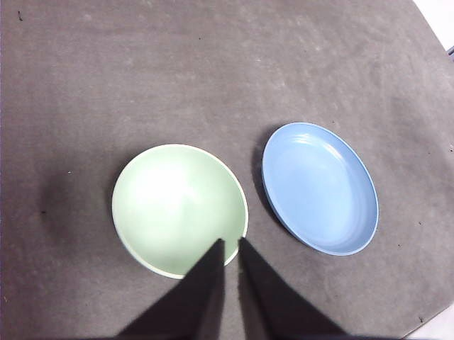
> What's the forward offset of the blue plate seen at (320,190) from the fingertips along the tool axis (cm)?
33.1 cm.
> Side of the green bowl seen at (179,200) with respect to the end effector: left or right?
Left.
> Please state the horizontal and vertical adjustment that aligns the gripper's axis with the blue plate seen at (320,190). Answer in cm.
Right 13.0 cm; down 12.5 cm.
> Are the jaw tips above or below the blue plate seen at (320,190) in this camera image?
Below.
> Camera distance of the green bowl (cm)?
36.8 cm.
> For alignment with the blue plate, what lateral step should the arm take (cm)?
Right 13.0 cm.
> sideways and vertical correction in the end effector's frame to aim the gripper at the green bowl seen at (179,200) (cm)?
Left 6.2 cm; down 9.0 cm.
